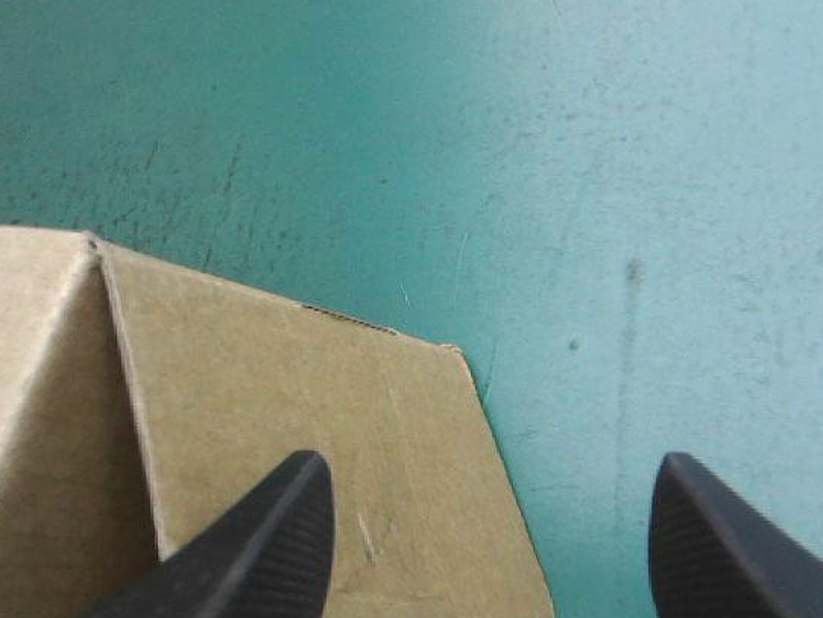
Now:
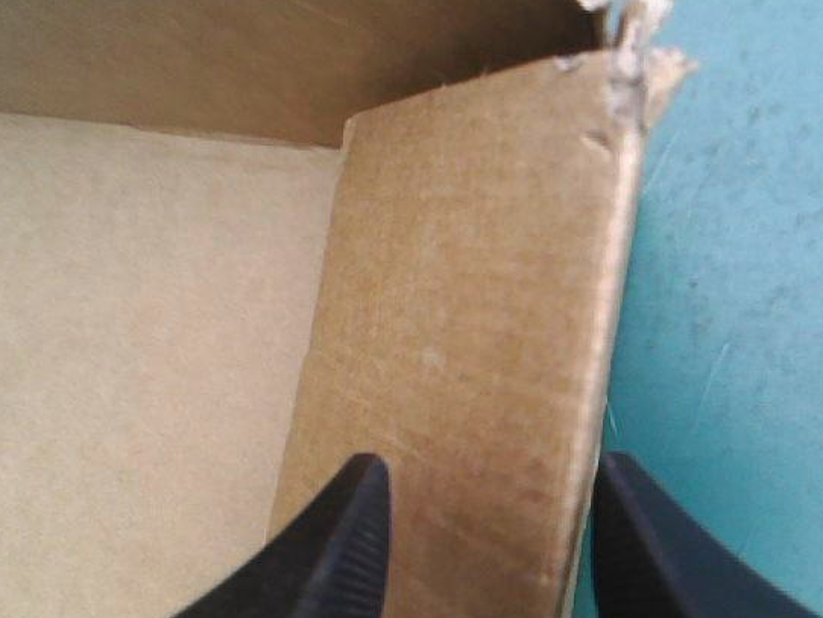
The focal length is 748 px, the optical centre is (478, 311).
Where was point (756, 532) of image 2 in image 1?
[502, 337]
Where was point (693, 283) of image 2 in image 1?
[440, 202]
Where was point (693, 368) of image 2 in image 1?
[448, 251]
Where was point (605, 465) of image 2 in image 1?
on the gripper
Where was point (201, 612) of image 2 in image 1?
on the gripper
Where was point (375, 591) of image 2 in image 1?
on the gripper
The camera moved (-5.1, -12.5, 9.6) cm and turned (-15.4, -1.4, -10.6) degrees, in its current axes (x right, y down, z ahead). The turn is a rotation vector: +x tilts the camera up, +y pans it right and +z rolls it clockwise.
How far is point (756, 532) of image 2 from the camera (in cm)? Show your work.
Same point in image 1: (502, 337)
Lens distortion: small
With the camera's turn undone = (502, 337) rotated by (15.4, 1.4, 10.6) degrees = (535, 140)
Shift in y = 140 - 532 = -392 px
Pixels from centre = 140 - 311 = -171 px
Depth = (focal length * move down - pixels from centre * move ahead) / shift = (748 * (-12.5) - (-171) * 9.6) / (-392) = (-9350 - (-1641.6)) / (-392) = -7708.4 / (-392) = 19.7 cm
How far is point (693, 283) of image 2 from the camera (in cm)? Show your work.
Same point in image 1: (440, 202)
Lens distortion: small
With the camera's turn undone = (440, 202) rotated by (15.4, 1.4, 10.6) degrees = (498, -20)
Shift in y = -20 - 283 = -303 px
Pixels from centre = -20 - 311 = -331 px
Depth = (focal length * move down - pixels from centre * move ahead) / shift = (748 * (-12.5) - (-331) * 9.6) / (-303) = (-9350 - (-3177.6)) / (-303) = -6172.4 / (-303) = 20.4 cm
